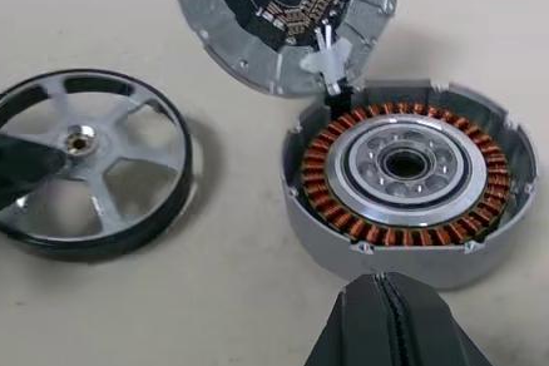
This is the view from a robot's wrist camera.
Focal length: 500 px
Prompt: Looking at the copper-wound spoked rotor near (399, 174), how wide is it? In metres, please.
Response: Approx. 0.076 metres

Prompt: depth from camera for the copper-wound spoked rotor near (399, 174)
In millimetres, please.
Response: Approx. 179 millimetres

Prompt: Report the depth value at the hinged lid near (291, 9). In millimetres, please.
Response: Approx. 188 millimetres

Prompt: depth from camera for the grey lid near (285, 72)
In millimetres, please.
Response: Approx. 188 millimetres

